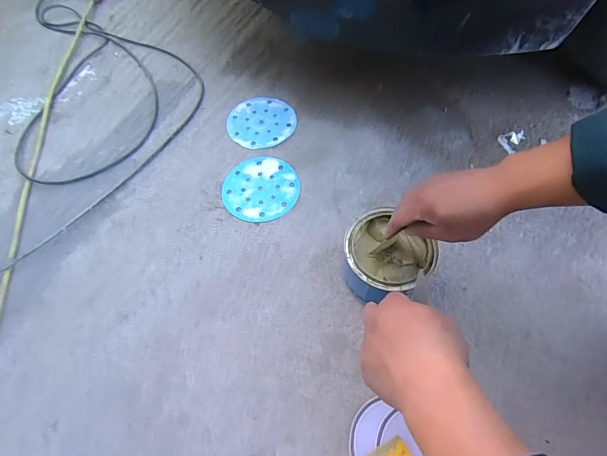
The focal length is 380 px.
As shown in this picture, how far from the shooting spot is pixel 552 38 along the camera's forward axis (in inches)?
23.07

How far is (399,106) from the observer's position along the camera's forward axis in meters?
0.817

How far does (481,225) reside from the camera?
415 millimetres

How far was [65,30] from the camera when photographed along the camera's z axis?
102.8 centimetres

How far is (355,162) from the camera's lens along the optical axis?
0.757 m

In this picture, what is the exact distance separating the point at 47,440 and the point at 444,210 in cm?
60.8

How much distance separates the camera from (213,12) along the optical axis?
1033 mm

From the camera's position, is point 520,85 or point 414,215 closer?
point 414,215

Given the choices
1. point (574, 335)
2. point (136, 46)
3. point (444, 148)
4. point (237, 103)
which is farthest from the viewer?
point (136, 46)

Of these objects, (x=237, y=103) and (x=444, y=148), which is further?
(x=237, y=103)

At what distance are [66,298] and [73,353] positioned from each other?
0.321 ft

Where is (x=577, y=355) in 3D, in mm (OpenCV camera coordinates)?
(395, 183, 552)

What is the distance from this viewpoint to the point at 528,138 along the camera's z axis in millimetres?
757

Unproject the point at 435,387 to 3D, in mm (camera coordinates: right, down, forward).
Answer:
(94, 113, 271)

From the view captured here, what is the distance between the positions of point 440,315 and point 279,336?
0.311 meters

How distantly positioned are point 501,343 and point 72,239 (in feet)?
2.414

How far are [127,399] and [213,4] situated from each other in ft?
3.257

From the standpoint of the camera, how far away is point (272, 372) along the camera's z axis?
560 millimetres

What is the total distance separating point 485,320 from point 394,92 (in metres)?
0.516

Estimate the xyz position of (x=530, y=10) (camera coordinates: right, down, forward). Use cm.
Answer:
(34.4, -33.0, 58.1)

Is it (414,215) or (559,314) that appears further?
(559,314)

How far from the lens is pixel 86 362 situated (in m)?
0.583

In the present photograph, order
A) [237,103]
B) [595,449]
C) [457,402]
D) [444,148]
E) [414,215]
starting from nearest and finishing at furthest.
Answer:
[457,402] → [414,215] → [595,449] → [444,148] → [237,103]
